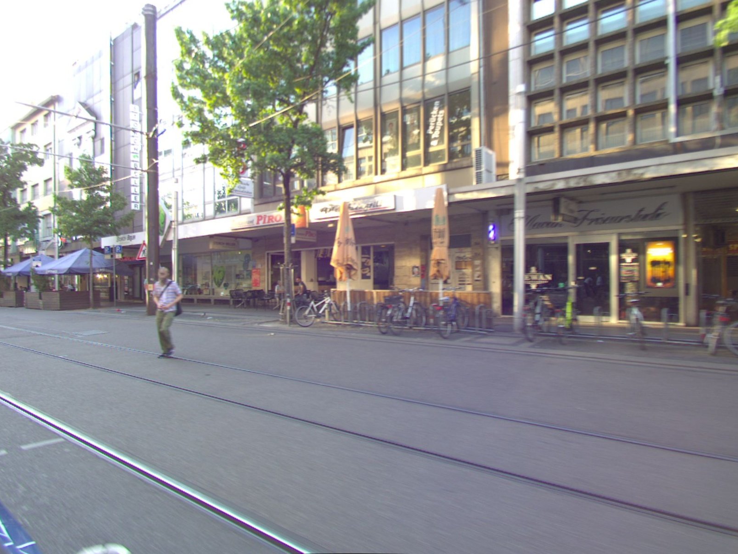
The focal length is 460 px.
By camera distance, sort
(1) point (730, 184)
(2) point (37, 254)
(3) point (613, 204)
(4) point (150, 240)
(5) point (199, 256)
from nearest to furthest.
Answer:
(1) point (730, 184)
(3) point (613, 204)
(4) point (150, 240)
(5) point (199, 256)
(2) point (37, 254)

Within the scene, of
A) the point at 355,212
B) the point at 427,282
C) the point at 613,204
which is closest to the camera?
the point at 613,204

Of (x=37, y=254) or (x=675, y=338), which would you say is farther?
(x=37, y=254)

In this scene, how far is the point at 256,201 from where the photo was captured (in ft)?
71.4

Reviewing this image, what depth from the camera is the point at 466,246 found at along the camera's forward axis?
15.9 m

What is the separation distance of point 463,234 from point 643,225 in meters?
5.36

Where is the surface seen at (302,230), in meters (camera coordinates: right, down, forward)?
(-2.65, -1.78, 18.19)

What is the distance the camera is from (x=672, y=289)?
12.0 metres

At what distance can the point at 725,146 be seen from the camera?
9.13 m

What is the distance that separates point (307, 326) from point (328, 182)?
8.44 meters

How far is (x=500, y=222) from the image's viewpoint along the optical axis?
1467cm

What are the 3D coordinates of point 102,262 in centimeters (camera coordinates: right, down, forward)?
(-1557, -80, 2630)

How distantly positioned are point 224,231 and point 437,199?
10080 mm

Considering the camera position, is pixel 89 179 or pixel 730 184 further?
pixel 89 179

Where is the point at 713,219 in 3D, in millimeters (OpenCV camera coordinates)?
(8544, -1375, 11724)

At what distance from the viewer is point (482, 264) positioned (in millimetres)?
14976

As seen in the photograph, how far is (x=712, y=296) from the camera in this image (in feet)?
28.7

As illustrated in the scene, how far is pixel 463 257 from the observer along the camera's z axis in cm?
1594

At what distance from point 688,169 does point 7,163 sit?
130 ft

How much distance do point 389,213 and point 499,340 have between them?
216 inches

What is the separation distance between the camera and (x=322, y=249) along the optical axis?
1928 cm

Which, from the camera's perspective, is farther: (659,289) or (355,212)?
(355,212)

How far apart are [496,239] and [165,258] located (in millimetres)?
20762
